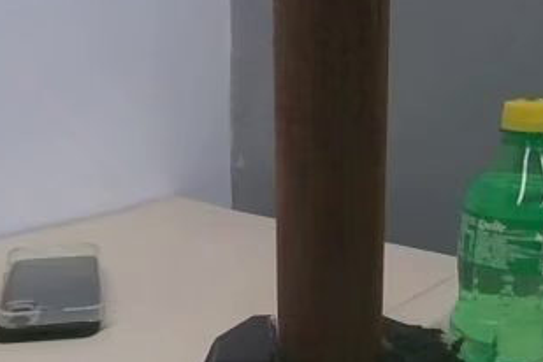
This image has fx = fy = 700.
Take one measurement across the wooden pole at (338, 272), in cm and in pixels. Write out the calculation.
Physical span ≈ 1.2 cm
Edge pixels: (278, 272), (380, 272)
Span in the image = 380 − 278 = 102 px
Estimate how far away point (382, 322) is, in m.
0.083
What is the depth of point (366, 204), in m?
0.076
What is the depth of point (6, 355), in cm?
45.7
